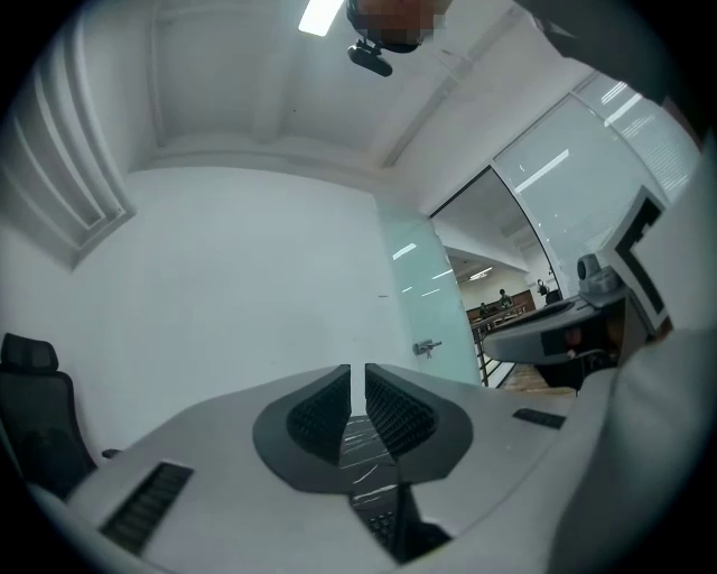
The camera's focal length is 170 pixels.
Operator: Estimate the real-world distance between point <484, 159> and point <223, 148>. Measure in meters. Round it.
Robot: 2.65 m
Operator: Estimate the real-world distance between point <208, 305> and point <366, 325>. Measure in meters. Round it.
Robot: 0.95 m
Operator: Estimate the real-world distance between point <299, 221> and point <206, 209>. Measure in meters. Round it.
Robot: 0.66 m
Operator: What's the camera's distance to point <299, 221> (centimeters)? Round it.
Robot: 116 cm
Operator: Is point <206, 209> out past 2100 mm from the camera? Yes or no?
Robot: No
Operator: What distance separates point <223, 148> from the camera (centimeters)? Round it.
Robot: 117 cm
